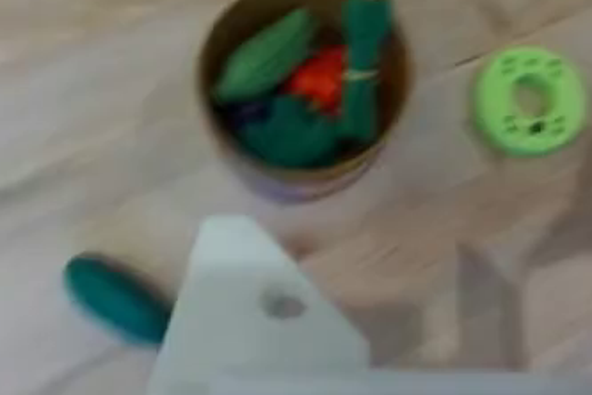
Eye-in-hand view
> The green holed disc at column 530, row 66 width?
roughly 8.9 cm
